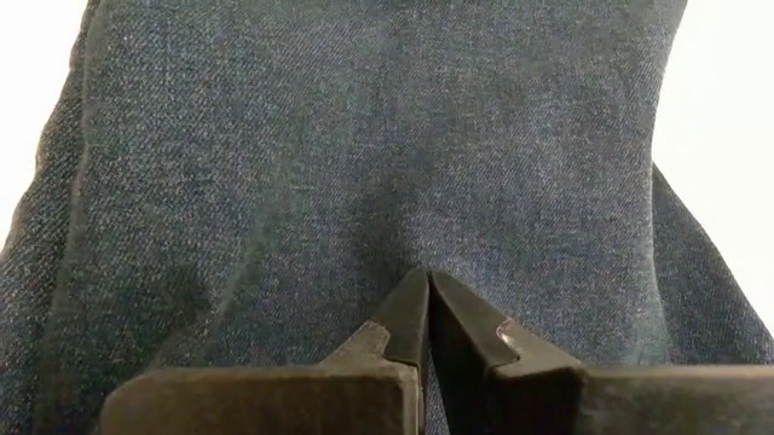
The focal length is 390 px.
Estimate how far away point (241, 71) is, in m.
0.105
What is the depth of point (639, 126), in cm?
14.3
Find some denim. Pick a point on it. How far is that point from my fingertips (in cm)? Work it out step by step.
Where the fingertips would meet: pixel (426, 289), depth ≈ 11.0 cm
Denim: pixel (302, 146), depth ≈ 10.8 cm
Forward = object depth − fingertip depth = 10.8 − 11.0 = -0.2 cm
Right of the fingertips ≈ -3.4 cm
Down from the fingertips ≈ -4.0 cm
Total distance = √(forward² + right² + down²) = √((-0.2)² + (-3.4)² + (-4.0)²) = 5.3 cm
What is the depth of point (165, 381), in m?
0.035
